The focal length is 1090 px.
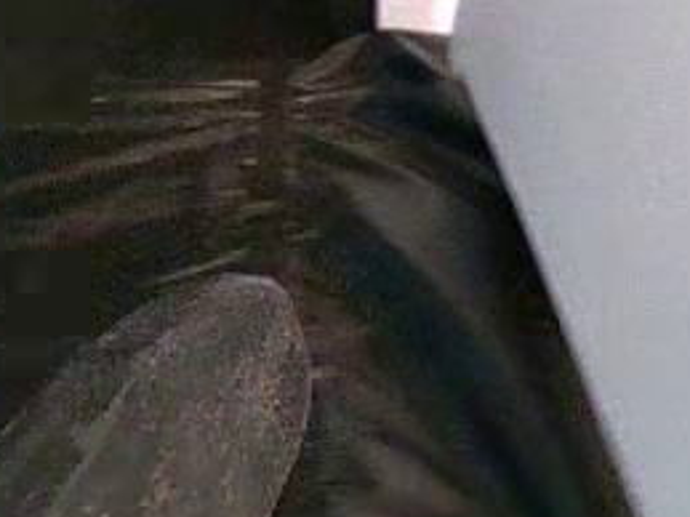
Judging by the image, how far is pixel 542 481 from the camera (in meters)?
0.28

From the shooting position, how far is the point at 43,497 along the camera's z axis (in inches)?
2.77

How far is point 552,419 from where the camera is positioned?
0.992 feet

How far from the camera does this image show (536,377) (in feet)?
1.06

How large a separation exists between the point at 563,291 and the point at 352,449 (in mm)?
82

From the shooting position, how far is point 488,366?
329mm

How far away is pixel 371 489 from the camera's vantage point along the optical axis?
281mm

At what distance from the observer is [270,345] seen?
98 millimetres

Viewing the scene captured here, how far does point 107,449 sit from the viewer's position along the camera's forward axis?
7.4 cm

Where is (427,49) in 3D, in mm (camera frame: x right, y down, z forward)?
(50, -124, 636)

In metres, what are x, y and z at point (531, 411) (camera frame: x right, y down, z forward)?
(0.053, 0.043, 0.306)

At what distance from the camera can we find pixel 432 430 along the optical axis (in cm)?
30.2

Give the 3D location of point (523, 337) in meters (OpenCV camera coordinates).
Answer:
(0.058, 0.025, 0.343)
